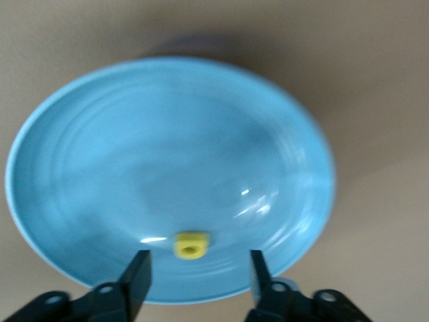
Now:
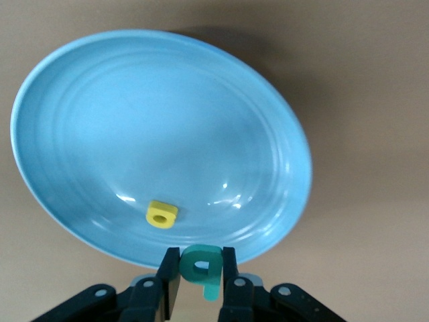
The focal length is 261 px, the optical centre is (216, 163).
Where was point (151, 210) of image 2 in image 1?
[179, 244]
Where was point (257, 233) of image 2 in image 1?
[293, 231]
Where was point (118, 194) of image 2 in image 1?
[138, 238]
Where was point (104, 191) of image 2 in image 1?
[124, 240]
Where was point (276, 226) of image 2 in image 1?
[312, 218]
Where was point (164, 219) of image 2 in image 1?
[195, 249]
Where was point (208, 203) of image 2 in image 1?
[234, 216]
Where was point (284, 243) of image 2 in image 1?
[324, 232]
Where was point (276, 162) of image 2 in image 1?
[290, 152]
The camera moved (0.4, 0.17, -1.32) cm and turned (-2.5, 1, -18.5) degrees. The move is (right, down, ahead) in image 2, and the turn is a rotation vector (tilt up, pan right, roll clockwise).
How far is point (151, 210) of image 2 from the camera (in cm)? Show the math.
Same point in image 1: (179, 244)
Lens distortion: small
With the camera's turn undone = (179, 244) rotated by (2.5, -1, 18.5) degrees = (153, 216)
Parallax in y = 216 - 210 = 6 px, too small to triangulate
Depth by eye ≈ 21.2 cm
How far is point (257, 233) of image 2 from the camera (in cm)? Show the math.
Same point in image 1: (293, 231)
Lens distortion: small
With the camera's turn undone = (293, 231) rotated by (2.5, -1, 18.5) degrees = (264, 239)
Parallax in x = 264 - 257 = 7 px, too small to triangulate
Depth by eye ≈ 21.1 cm
